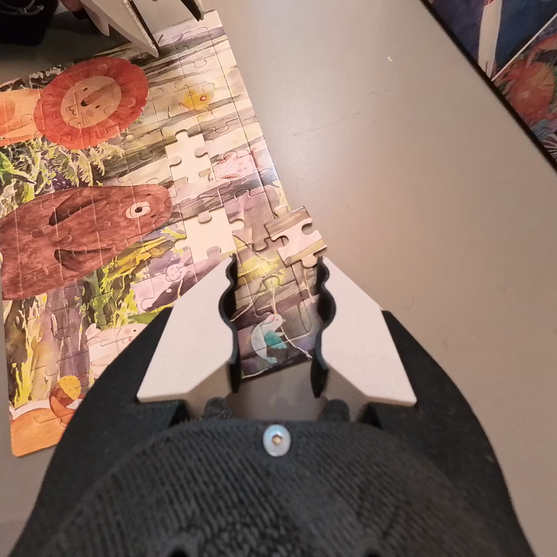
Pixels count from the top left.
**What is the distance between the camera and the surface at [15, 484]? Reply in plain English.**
From where the picture was taken, the surface at [15, 484] is about 142 millimetres away.

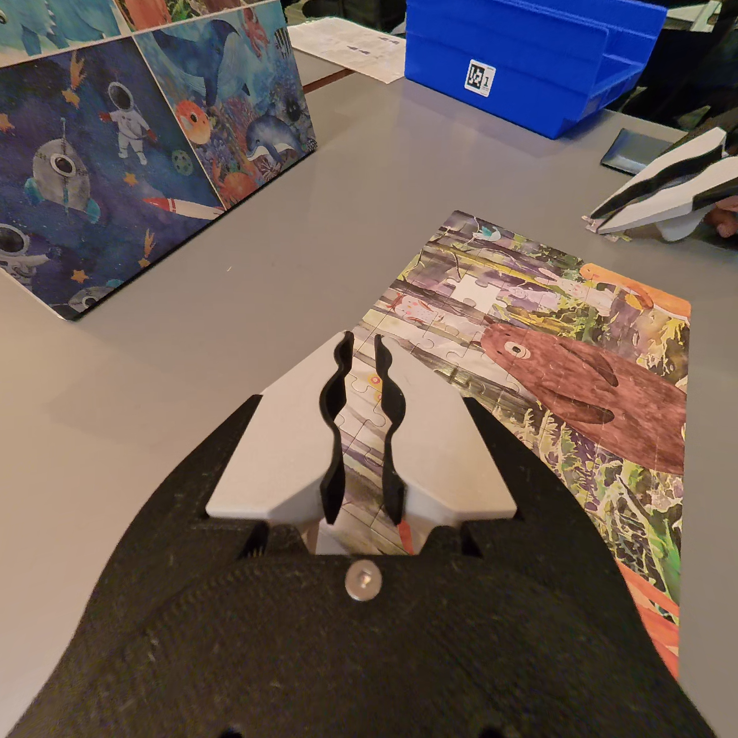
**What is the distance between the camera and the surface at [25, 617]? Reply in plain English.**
From where the picture was taken, the surface at [25, 617] is about 128 millimetres away.

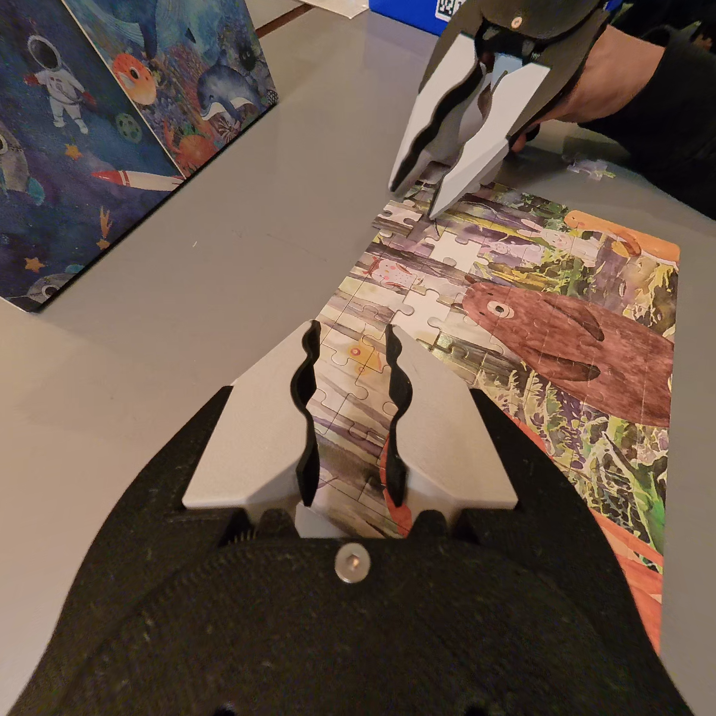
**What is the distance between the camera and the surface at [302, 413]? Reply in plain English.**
From where the picture was taken, the surface at [302, 413] is about 84 millimetres away.

